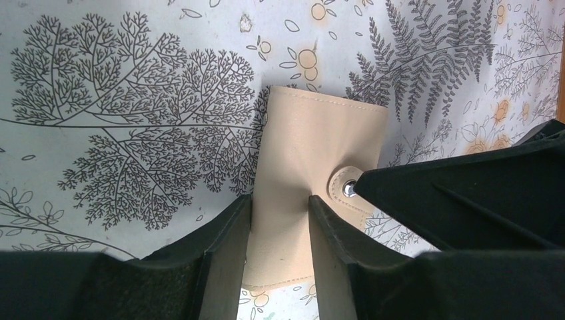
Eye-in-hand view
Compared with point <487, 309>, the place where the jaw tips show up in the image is higher.
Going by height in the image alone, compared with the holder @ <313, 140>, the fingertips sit lower.
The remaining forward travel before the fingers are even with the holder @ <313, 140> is 1.7 cm.
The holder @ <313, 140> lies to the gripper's right.
